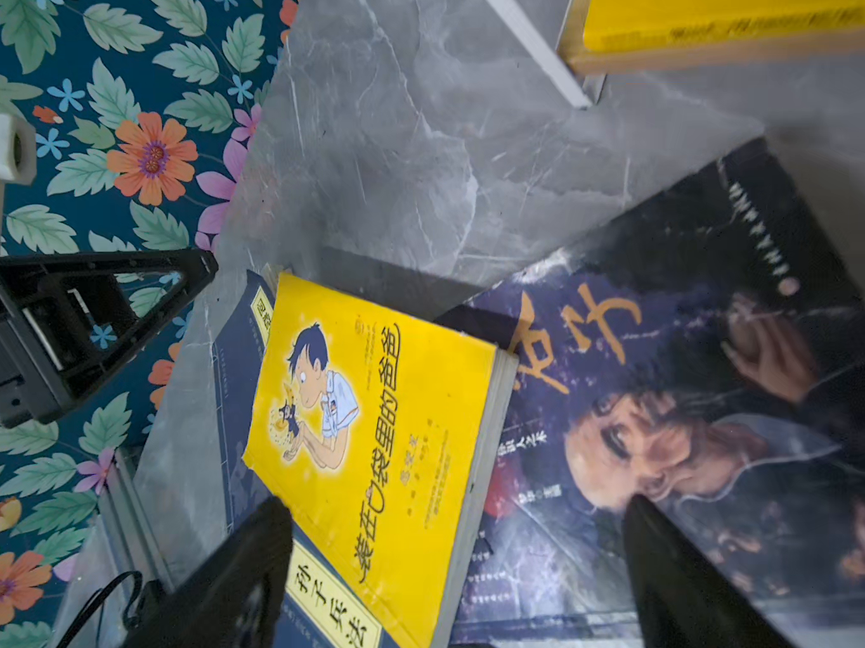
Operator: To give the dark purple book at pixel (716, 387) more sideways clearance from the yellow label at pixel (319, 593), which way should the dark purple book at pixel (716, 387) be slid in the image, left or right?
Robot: right
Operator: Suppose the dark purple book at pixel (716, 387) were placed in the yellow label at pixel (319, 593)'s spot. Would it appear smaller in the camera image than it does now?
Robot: yes
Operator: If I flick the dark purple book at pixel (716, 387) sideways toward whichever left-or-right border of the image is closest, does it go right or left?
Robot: right
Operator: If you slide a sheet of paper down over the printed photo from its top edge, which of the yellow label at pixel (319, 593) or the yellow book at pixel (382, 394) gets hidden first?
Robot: the yellow book
